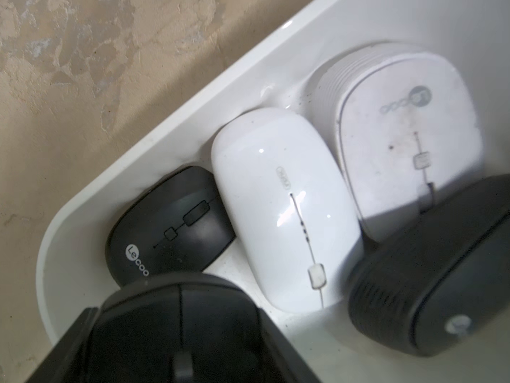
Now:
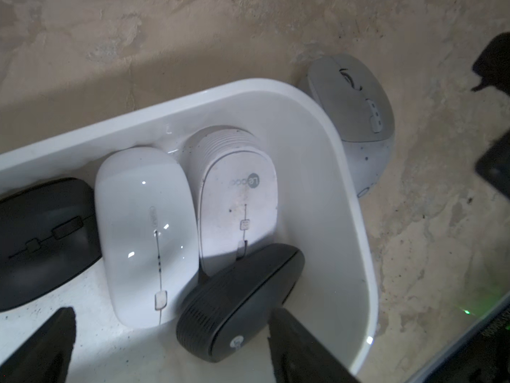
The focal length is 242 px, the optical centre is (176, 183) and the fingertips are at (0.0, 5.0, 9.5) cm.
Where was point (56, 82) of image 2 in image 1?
[156, 88]
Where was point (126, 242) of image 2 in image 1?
[258, 214]
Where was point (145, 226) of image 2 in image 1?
[275, 191]
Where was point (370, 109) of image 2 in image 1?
out of view
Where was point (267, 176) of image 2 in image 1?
[444, 83]
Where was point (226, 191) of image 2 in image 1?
[377, 123]
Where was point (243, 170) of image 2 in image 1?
[398, 87]
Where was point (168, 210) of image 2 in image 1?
[299, 168]
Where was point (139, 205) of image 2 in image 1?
[263, 170]
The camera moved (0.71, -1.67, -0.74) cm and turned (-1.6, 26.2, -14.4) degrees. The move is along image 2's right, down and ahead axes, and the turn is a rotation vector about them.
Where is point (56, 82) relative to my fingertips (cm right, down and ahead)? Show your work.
Same point in image 1: (156, 88)
Lens distortion: small
Corrected for the turn = (156, 88) rotated by (1.6, -26.2, 14.4) degrees = (63, 49)
Disparity in y = 49 − 82 = -33 px
Pixels from centre = 49 − 183 = -134 px
Depth = (focal length × move down − pixels from centre × move ahead) / disparity = (242 × (-1.67) − (-134) × (-0.74)) / (-33) = (-404.14 − 99.16) / (-33) = -503.3 / (-33) = 15.3 cm
Right of the camera ≈ -7.5 cm
Down from the camera ≈ -5.9 cm
From the fingertips = (right, down, depth) − fingertips = (-7.5, -5.9, 15.3) − (0.0, 5.0, 9.5) = (-7.5, -10.9, 5.8) cm
If I closed now, would that point be between the fingertips? no
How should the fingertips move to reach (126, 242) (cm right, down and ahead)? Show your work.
Same point in image 1: (258, 214)
Lens distortion: small
Corrected for the turn = (258, 214) rotated by (1.6, -26.2, 14.4) degrees = (136, 211)
Disparity in y = 211 − 242 = -31 px
Pixels from centre = 211 − 183 = 28 px
Depth = (focal length × move down − pixels from centre × move ahead) / disparity = (242 × (-1.67) − 28 × (-0.74)) / (-31) = (-404.14 − (-20.72)) / (-31) = -383.42 / (-31) = 12.4 cm
Right of the camera ≈ -2.6 cm
Down from the camera ≈ 2.8 cm
From the fingertips = (right, down, depth) − fingertips = (-2.6, 2.8, 12.4) − (0.0, 5.0, 9.5) = (-2.6, -2.2, 2.9) cm
If I closed now, would that point be between the fingertips? no
